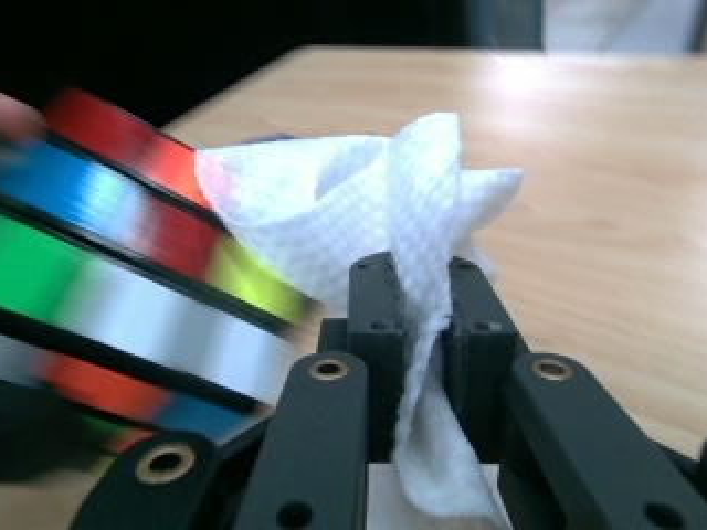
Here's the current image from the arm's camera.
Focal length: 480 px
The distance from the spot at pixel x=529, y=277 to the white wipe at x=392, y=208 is 166 millimetres.
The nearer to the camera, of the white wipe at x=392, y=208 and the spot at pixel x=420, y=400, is the spot at pixel x=420, y=400.
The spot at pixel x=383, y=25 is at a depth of 1315 millimetres.
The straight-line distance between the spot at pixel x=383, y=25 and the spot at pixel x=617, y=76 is 1052 millimetres.
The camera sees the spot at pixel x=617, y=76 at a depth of 399 millimetres.
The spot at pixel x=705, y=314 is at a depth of 210 millimetres.
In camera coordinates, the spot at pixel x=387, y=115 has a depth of 441 millimetres.
